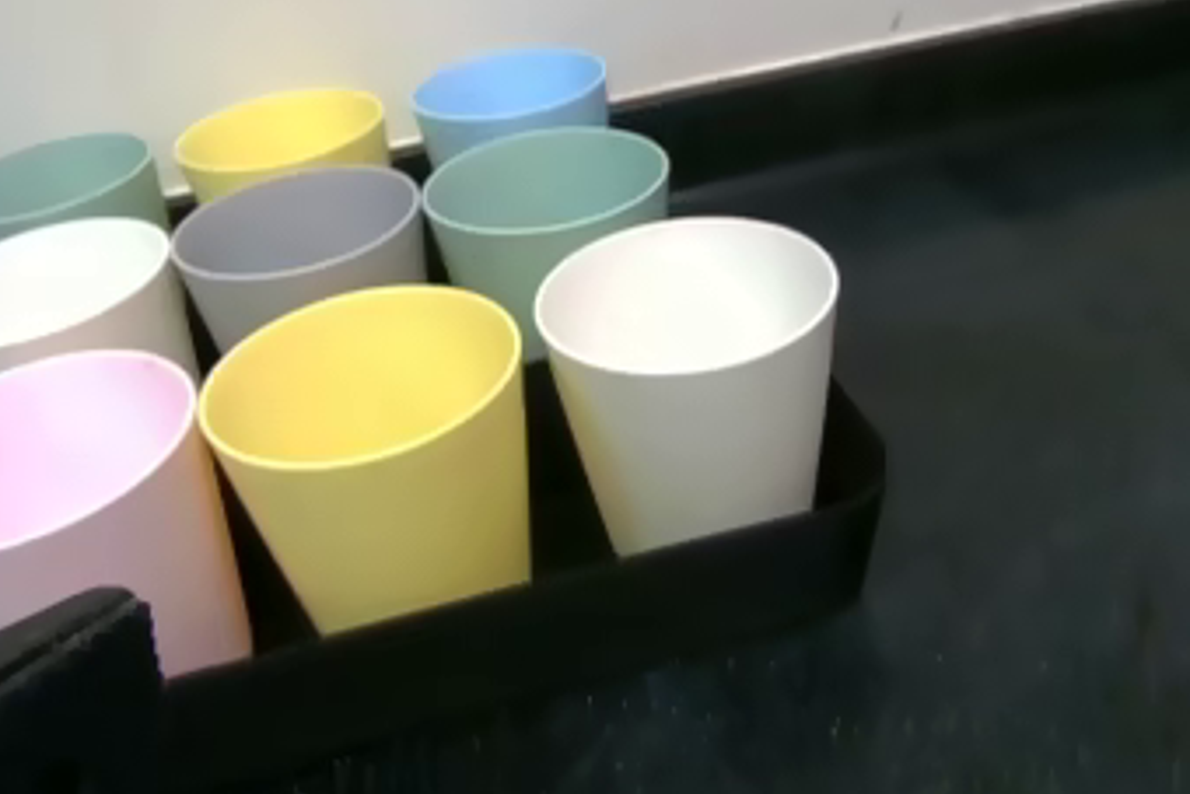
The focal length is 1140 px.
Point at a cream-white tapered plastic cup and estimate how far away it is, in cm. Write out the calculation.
Pixel: (687, 306)
Edges: (667, 223), (744, 521)
Apparent size = √((744 − 667)² + (521 − 223)²) = 308 px
Physical size ≈ 8.1 cm
Depth = focal length × physical size / apparent size = 1140 × 8.1 / 308 = 30.0 cm
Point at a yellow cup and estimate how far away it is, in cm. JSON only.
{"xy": [362, 397], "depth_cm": 29.4}
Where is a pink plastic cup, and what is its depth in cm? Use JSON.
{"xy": [19, 470], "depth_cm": 28.1}
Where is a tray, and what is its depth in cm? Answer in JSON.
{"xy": [610, 613], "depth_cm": 27.3}
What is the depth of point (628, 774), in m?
0.265
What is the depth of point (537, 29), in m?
0.472
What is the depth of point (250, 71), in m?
0.451
